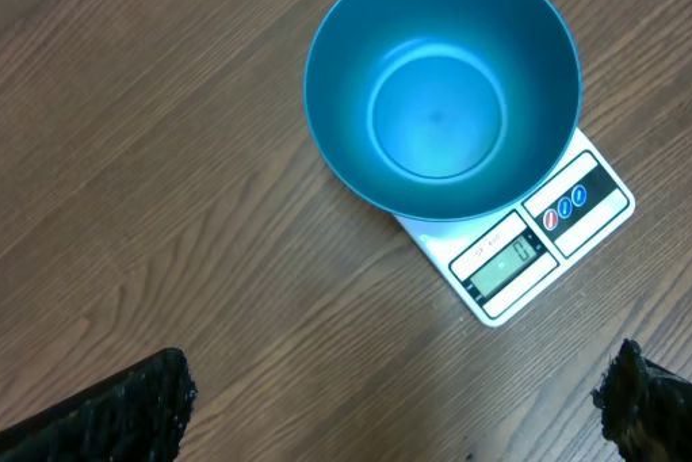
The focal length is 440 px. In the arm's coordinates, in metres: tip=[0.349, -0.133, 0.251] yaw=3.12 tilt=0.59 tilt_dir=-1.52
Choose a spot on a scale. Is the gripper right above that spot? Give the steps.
Scale: pixel (503, 254)
Spot straight below the gripper: (419, 305)
Gap right in the picture ≈ 0.063 m
Gap up in the picture ≈ 0.039 m
Picture right, in the arm's axes = (cos(yaw), sin(yaw)) = (cos(3.12), sin(3.12)) = (-1.000, 0.022)
Picture up, in the arm's axes = (-sin(yaw), cos(yaw)) = (-0.022, -1.000)
Move = gap right × picture right + gap up × picture up = 0.063 × (-1.000, 0.022) + 0.039 × (-0.022, -1.000) = (-0.064, -0.038) m
New position = tip + move = (0.349, -0.133) + (-0.064, -0.038) = (0.285, -0.171) m
Length of the move = √((-0.064)² + (-0.038)²) = 0.074 m
Lined up (within 0.02 m)? 0.074 ≥ 0.02, so no
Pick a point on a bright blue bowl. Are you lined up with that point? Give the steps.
Bright blue bowl: pixel (446, 77)
Spot straight below the gripper: (419, 305)
Gap right in the picture ≈ 0.019 m
Gap up in the picture ≈ 0.169 m
Picture right, in the arm's axes = (cos(yaw), sin(yaw)) = (cos(3.12), sin(3.12)) = (-1.000, 0.022)
Picture up, in the arm's axes = (-sin(yaw), cos(yaw)) = (-0.022, -1.000)
Move = gap right × picture right + gap up × picture up = 0.019 × (-1.000, 0.022) + 0.169 × (-0.022, -1.000) = (-0.023, -0.169) m
New position = tip + move = (0.349, -0.133) + (-0.023, -0.169) = (0.326, -0.302) m
Length of the move = √((-0.023)² + (-0.169)²) = 0.171 m
Lined up (within 0.02 m)? 0.171 ≥ 0.02, so no
